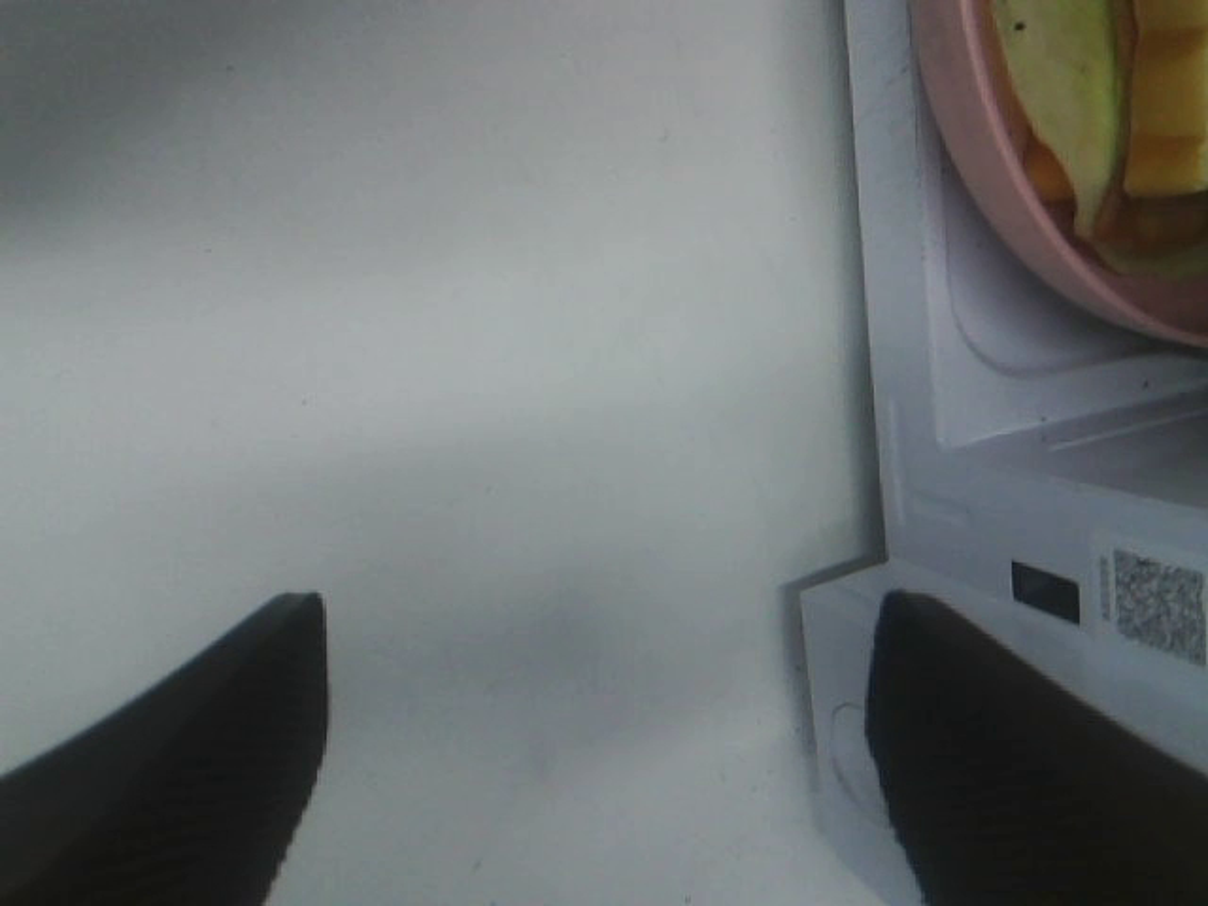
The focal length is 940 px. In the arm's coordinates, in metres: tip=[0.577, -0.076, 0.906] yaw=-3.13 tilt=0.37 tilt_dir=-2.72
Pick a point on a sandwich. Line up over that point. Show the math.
Sandwich: at (1116, 112)
Spot straight below the gripper: (400, 404)
Offset right in the picture ≈ 0.177 m
Offset up in the picture ≈ 0.082 m
Picture right, in the arm's axes = (cos(yaw), sin(yaw)) = (cos(-3.13), sin(-3.13)) = (-1.000, -0.012)
Picture up, in the arm's axes = (-sin(yaw), cos(yaw)) = (0.012, -1.000)
Move = offset right × picture right + offset up × picture up = 0.177 × (-1.000, -0.012) + 0.082 × (0.012, -1.000) = (-0.176, -0.084) m
New position = tip + move = (0.577, -0.076) + (-0.176, -0.084) = (0.401, -0.160) m
Distance to move = √((-0.176)² + (-0.084)²) = 0.195 m
Lined up already (within 0.02 m)? 0.195 ≥ 0.02, so no
